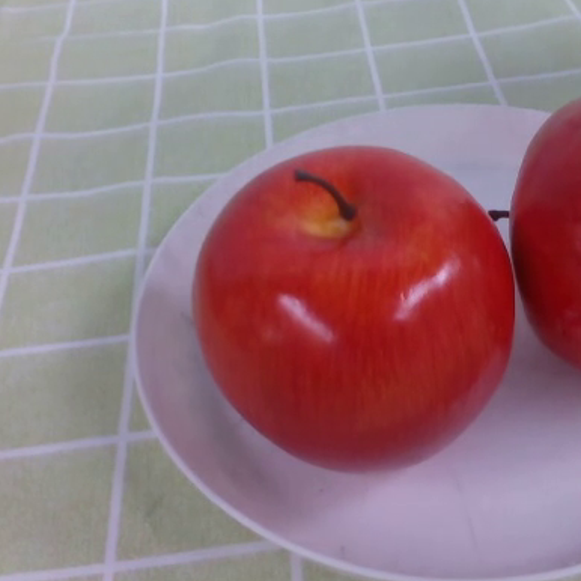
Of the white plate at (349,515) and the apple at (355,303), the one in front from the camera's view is the apple.
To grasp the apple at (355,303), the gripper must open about eight centimetres.
